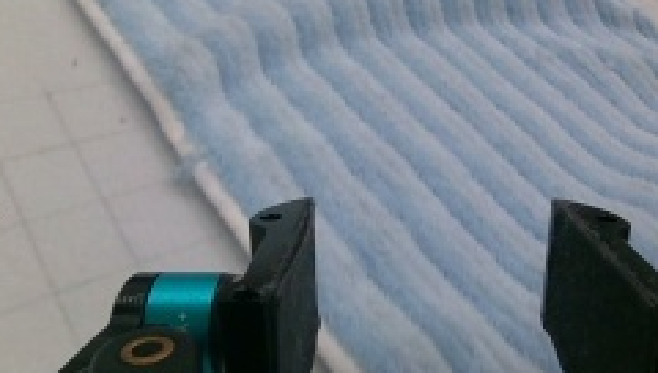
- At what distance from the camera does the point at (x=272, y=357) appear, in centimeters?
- 7.3 cm
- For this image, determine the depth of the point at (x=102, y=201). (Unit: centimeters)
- 16.4 cm
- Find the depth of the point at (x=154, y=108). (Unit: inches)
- 7.6 in
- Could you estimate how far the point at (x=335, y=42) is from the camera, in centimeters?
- 24.2 cm
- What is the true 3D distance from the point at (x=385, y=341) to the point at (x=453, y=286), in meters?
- 0.029 m
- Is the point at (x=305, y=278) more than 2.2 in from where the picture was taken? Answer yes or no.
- Yes
